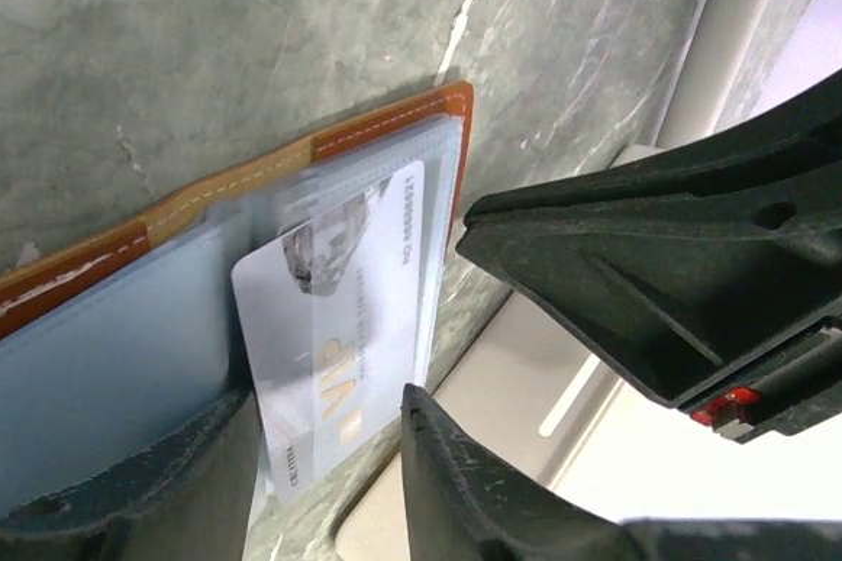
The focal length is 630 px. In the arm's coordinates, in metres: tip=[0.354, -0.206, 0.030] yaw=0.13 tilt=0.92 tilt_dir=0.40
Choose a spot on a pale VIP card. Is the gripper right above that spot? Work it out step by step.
Pale VIP card: pixel (328, 281)
Going straight down, the gripper lands at: (303, 379)
Gap right in the image ≈ 0.009 m
Gap up in the image ≈ 0.024 m
Image right, in the arm's axes = (cos(yaw), sin(yaw)) = (cos(0.13), sin(0.13)) = (0.992, 0.130)
Image up, in the arm's axes = (-sin(yaw), cos(yaw)) = (-0.130, 0.992)
Move = gap right × image right + gap up × image up = 0.009 × (0.992, 0.130) + 0.024 × (-0.130, 0.992) = (0.006, 0.025) m
New position = tip + move = (0.354, -0.206) + (0.006, 0.025) = (0.360, -0.181) m
Distance to move = √(0.006² + 0.025²) = 0.026 m
Lined up (within 0.02 m)? 0.026 ≥ 0.02, so no
